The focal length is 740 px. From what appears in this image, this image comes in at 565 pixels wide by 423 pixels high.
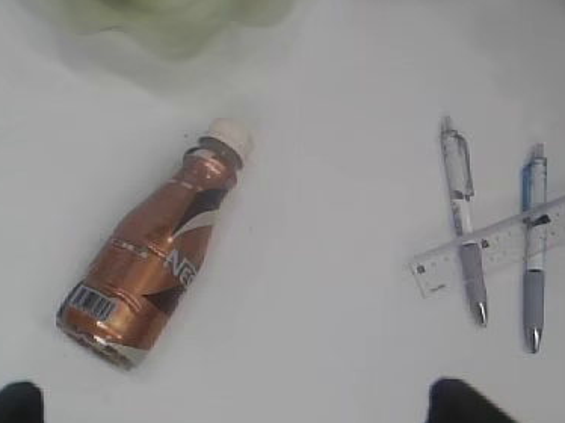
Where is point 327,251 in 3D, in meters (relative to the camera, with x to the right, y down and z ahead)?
(0.030, 0.027, 0.498)

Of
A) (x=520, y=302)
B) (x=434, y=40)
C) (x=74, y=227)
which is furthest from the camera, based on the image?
(x=434, y=40)

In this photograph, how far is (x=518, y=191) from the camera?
0.541 metres

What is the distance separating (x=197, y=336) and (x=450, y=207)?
0.198 meters

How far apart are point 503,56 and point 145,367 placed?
34.6 centimetres

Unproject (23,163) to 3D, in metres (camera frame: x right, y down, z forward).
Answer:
(-0.168, -0.031, 0.474)

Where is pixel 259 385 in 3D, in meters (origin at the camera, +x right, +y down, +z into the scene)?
(-0.015, 0.110, 0.463)

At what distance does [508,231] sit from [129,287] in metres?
0.266

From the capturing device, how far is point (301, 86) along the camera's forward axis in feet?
1.741

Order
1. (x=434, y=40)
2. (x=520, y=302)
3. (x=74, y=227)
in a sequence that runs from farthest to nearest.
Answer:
(x=434, y=40) > (x=520, y=302) > (x=74, y=227)

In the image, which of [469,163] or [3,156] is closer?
[3,156]

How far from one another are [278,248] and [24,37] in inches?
8.83

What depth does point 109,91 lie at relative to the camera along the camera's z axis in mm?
501

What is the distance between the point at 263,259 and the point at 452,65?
20.6 cm

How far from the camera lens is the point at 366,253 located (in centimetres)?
50.4

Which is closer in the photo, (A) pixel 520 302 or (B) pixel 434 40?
(A) pixel 520 302

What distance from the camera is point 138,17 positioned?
513 mm

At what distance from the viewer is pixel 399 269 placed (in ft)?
1.657

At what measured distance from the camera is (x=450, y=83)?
55.6cm

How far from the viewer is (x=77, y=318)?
1.317 ft

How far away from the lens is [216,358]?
1.517 ft

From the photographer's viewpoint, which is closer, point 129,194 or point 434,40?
point 129,194

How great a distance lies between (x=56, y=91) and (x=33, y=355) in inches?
6.95
